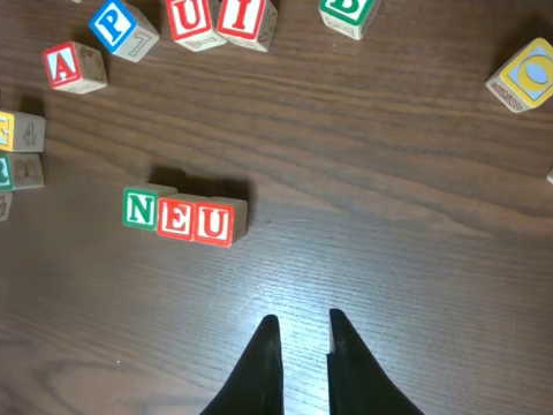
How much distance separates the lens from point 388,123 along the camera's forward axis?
0.260 m

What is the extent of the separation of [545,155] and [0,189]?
41.7cm

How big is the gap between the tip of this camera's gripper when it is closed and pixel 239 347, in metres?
0.241

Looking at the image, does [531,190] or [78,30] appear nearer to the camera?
[531,190]

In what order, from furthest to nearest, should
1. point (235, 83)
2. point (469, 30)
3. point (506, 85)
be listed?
point (235, 83)
point (469, 30)
point (506, 85)

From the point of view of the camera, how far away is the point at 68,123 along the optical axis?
329 millimetres

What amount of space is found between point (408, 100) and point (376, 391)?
23.5 cm

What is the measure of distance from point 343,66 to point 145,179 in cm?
18.3

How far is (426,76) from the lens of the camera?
249mm

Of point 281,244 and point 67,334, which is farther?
point 67,334

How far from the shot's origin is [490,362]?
0.265 m

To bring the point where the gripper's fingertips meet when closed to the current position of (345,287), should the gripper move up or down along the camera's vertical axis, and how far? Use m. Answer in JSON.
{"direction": "down", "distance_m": 0.027}

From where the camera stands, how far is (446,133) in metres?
0.251

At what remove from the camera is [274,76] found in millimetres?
277

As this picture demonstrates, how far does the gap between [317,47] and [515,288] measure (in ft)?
0.723

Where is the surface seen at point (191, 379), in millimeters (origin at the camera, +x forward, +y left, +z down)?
(336, 75, 153)

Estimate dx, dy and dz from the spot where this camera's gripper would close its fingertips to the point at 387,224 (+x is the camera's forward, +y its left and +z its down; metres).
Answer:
(0.176, -0.078, -0.022)

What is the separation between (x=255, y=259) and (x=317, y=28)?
0.180 metres

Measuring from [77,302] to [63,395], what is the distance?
0.342ft

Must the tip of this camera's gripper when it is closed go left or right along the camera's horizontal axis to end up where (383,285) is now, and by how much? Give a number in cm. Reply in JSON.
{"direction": "right", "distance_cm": 7.6}

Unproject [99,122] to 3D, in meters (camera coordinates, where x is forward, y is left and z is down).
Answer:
(0.321, 0.149, -0.072)

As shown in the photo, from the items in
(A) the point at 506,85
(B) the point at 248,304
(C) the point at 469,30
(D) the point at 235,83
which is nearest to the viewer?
(A) the point at 506,85

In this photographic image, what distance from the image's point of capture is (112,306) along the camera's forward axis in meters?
0.347

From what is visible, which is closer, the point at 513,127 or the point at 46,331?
the point at 513,127

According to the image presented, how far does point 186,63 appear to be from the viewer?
0.293 meters

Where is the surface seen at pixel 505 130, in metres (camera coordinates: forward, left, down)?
(0.241, -0.153, -0.051)

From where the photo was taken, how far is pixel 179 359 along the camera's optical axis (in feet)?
1.103
